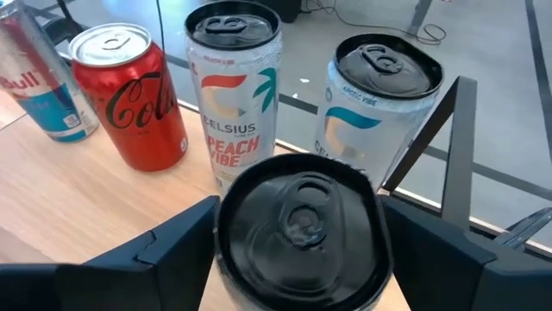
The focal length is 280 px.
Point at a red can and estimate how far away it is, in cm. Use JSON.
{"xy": [122, 73], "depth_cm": 19.0}
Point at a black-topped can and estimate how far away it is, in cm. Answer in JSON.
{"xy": [304, 250], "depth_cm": 8.5}
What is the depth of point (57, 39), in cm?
44.6
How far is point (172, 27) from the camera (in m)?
2.206
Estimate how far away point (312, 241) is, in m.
0.084
